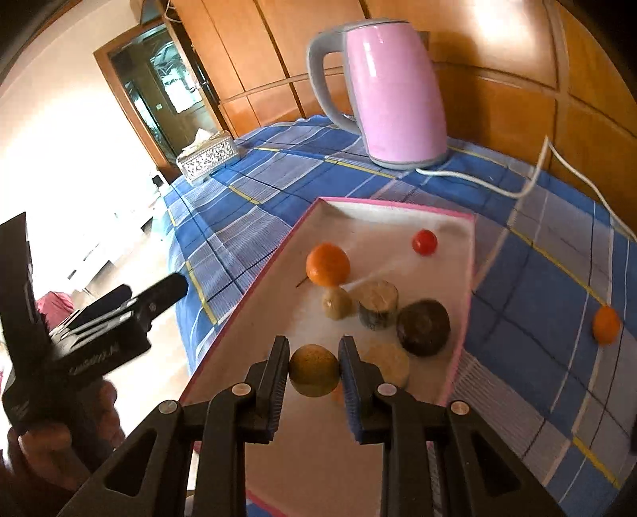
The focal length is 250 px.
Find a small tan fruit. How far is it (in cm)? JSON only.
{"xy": [336, 302], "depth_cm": 20.1}
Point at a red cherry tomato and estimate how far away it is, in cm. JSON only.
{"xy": [424, 242], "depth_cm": 21.5}
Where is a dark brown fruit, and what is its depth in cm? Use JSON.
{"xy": [422, 327], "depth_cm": 16.2}
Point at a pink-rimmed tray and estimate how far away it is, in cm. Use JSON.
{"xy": [398, 208], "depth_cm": 24.7}
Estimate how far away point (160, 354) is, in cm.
104.0
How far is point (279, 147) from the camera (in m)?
0.580
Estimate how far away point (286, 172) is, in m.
0.458
